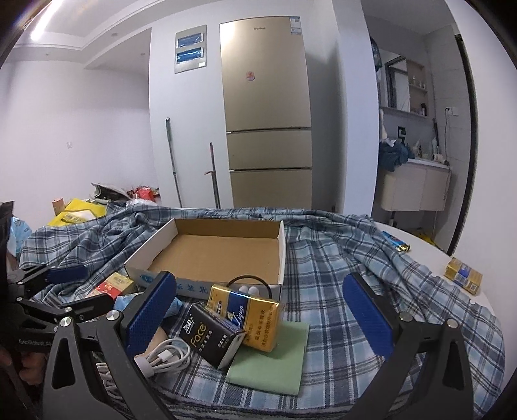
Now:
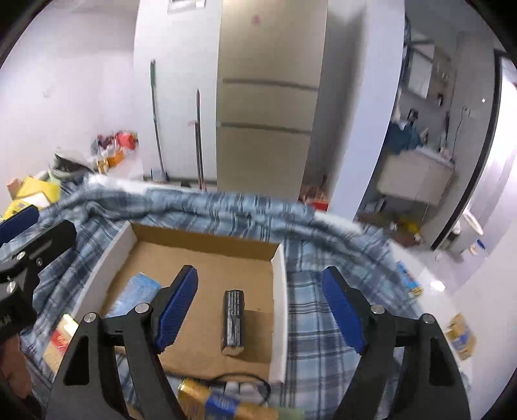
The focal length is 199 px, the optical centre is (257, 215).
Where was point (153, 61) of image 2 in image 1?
[168, 119]
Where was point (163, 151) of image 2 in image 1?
[183, 201]
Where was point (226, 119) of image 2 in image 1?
[238, 166]
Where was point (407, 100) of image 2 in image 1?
[392, 118]
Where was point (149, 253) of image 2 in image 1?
[187, 240]
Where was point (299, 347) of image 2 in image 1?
[300, 281]
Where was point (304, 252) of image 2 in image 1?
[302, 231]
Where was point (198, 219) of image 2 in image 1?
hidden
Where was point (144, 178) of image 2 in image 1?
hidden
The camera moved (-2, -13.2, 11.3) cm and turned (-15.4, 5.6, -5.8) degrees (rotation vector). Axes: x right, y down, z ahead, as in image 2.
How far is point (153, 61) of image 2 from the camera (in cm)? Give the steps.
Same point in image 1: (168, 119)
Lens distortion: too large to triangulate
Estimated depth: about 109.3 cm
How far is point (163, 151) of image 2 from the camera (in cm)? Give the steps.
Same point in image 1: (183, 201)
Lens distortion: too large to triangulate
Estimated depth: about 161.3 cm
